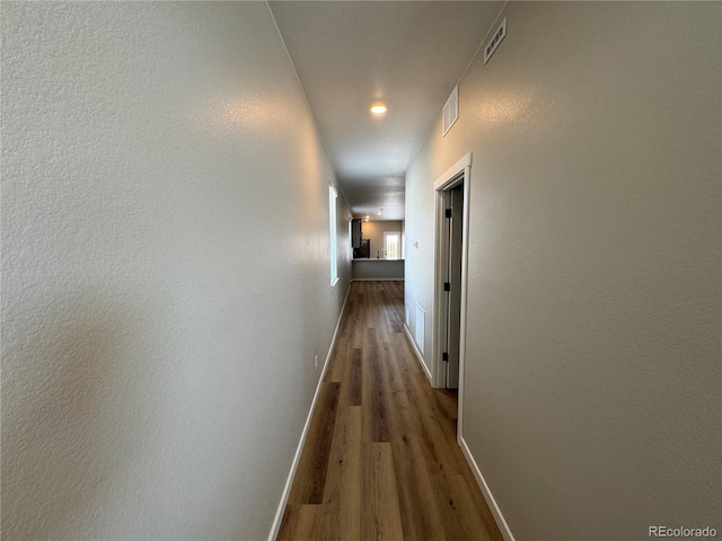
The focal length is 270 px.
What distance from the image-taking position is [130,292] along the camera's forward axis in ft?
1.75

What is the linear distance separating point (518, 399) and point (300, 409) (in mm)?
1401

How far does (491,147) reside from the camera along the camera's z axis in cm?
151

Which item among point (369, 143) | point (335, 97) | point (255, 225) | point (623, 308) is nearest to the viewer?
point (623, 308)

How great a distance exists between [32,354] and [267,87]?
4.44 ft

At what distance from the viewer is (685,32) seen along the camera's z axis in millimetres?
617

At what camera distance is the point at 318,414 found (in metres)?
2.37

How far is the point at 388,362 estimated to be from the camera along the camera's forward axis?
3.45 meters

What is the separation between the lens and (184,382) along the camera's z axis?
27.6 inches

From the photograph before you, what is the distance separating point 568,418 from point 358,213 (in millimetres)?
10005

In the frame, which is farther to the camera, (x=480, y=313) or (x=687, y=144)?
(x=480, y=313)

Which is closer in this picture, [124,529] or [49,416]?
[49,416]

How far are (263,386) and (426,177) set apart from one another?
2.66 metres

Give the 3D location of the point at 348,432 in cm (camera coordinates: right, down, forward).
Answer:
(-10, 129, 215)

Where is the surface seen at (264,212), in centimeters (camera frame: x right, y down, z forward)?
(-45, -27, 125)

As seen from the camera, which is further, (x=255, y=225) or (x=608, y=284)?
(x=255, y=225)

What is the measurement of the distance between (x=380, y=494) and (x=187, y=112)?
2055 millimetres

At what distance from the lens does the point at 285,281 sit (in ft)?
5.27

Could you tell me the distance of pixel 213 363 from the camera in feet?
2.73

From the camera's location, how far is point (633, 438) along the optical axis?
2.44 feet

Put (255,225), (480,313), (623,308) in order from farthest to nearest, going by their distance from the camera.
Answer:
(480,313), (255,225), (623,308)

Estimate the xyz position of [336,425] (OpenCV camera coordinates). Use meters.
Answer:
(-0.20, 1.28, 2.23)

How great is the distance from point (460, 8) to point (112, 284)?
1801 mm
